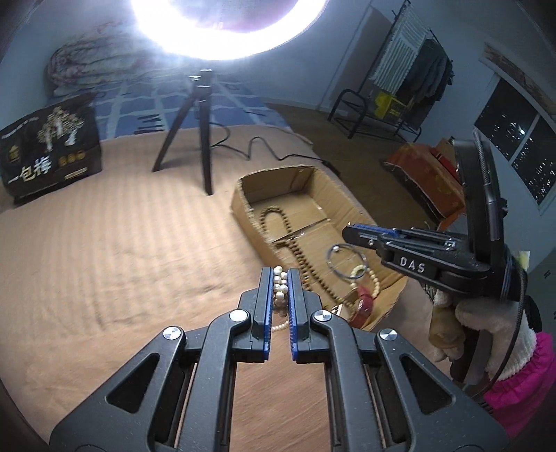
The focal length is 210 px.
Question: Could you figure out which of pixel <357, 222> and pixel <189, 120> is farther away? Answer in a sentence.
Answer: Between pixel <357, 222> and pixel <189, 120>, the greater distance from the camera belongs to pixel <189, 120>.

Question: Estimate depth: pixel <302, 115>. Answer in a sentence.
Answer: From the look of it, pixel <302, 115> is 171.0 centimeters from the camera.

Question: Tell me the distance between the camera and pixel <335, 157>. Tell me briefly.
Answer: Along the camera's viewing axis, pixel <335, 157> is 135.7 centimeters out.

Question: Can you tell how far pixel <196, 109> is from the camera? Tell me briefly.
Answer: Pixel <196, 109> has a depth from the camera of 56.3 centimeters.

